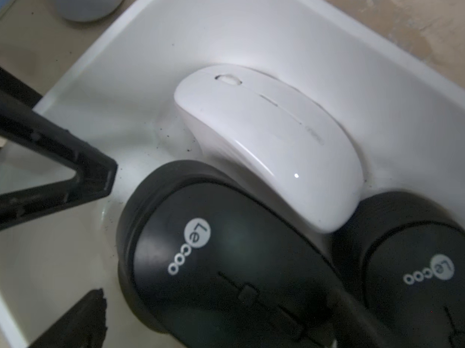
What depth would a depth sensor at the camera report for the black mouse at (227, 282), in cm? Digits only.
8.9
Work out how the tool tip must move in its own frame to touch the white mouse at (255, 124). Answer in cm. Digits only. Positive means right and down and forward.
[1.7, -5.1, 5.2]
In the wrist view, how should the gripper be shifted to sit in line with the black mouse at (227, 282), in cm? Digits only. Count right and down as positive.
[0.3, -1.3]
